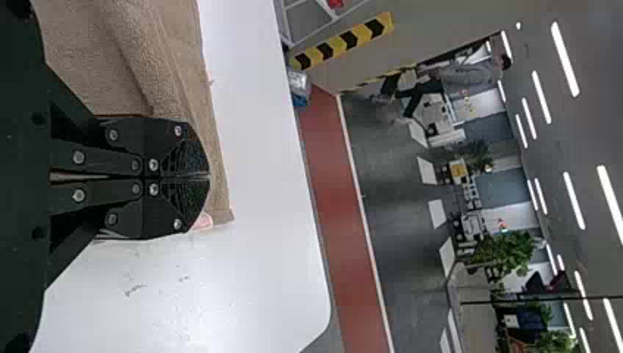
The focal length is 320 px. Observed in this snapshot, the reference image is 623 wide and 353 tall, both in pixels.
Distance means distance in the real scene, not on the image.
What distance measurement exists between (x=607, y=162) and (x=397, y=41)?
4370 mm

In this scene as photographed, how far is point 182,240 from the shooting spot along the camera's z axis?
0.319m

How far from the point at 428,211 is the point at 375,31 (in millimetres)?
4583

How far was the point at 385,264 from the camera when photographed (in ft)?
10.981

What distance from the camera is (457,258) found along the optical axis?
781.8 cm

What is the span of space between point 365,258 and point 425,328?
5.999ft

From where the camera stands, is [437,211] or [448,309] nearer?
[448,309]

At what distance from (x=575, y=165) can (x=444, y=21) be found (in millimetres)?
5852

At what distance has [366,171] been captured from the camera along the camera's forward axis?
11.618 feet

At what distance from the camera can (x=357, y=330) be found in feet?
8.016

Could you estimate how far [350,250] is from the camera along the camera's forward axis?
105.64 inches

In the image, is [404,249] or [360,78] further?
[404,249]

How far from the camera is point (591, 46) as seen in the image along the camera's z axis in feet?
13.534

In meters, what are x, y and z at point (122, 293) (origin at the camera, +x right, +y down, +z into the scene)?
(-0.157, 0.096, 0.257)

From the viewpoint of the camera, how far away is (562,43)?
5.084m

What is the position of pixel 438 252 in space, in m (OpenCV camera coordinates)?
(2.294, 1.444, 5.963)

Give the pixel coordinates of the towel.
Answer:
[110,59]
